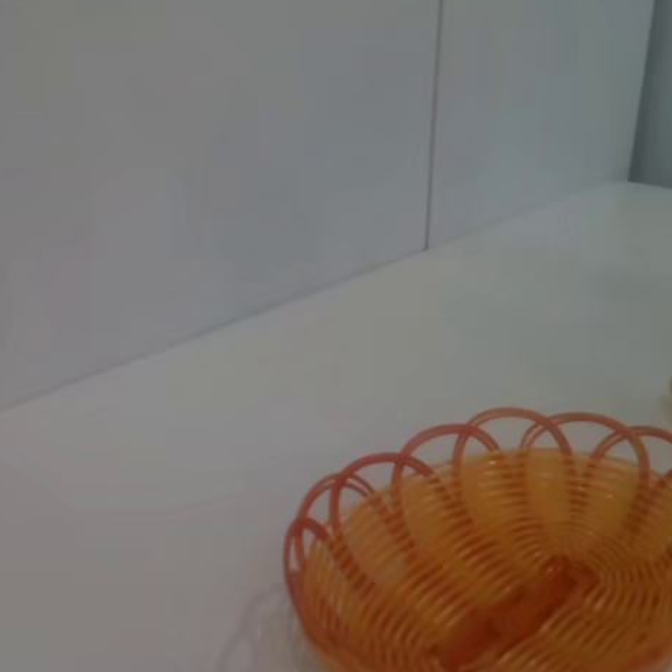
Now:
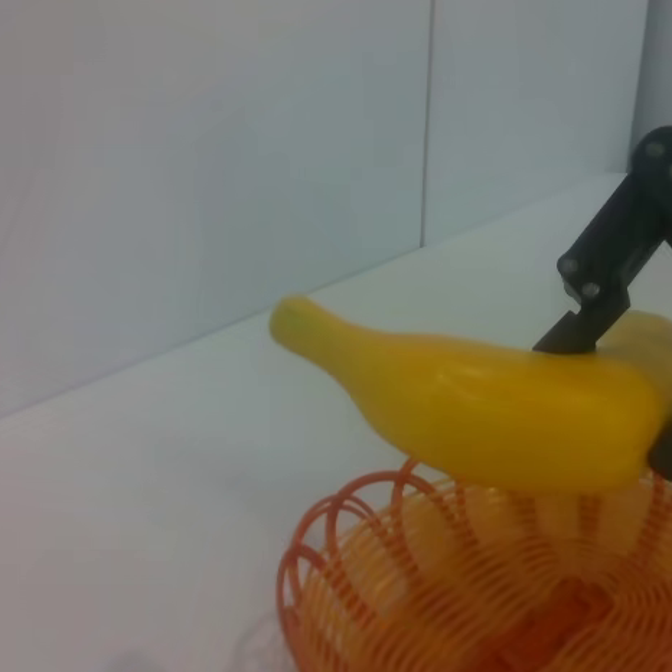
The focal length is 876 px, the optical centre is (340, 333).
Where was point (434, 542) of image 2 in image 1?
[431, 521]
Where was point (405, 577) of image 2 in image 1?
[403, 552]
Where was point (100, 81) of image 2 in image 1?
[121, 84]
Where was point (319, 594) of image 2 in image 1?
[322, 563]
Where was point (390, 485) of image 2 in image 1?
[390, 466]
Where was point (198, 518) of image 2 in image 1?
[208, 498]
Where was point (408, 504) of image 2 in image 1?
[407, 484]
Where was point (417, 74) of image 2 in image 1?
[424, 82]
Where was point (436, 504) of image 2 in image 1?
[433, 485]
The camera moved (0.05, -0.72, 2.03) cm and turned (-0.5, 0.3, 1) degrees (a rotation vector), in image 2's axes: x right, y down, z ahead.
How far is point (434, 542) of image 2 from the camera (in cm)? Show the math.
Match in image 1: (431, 521)
Lens distortion: small
With the camera's turn undone = (431, 521) rotated by (0.5, -0.3, -1) degrees = (429, 511)
Parallax in y = 511 - 542 = -31 px
Pixels from centre = 511 - 333 = 178 px
Depth = (focal length * move down - pixels from centre * move ahead) / parallax = (876 * (-0.72) - 178 * 2.03) / (-31) = (-630.72 - 361.34) / (-31) = -992.06 / (-31) = 32.0 cm
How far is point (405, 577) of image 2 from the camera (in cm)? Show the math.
Match in image 1: (403, 552)
Lens distortion: small
With the camera's turn undone = (403, 552) rotated by (0.5, -0.3, -1) degrees = (402, 543)
Parallax in y = 543 - 577 = -34 px
Pixels from centre = 543 - 333 = 210 px
Depth = (focal length * move down - pixels from centre * move ahead) / parallax = (876 * (-0.72) - 210 * 2.03) / (-34) = (-630.72 - 426.3) / (-34) = -1057.02 / (-34) = 31.1 cm
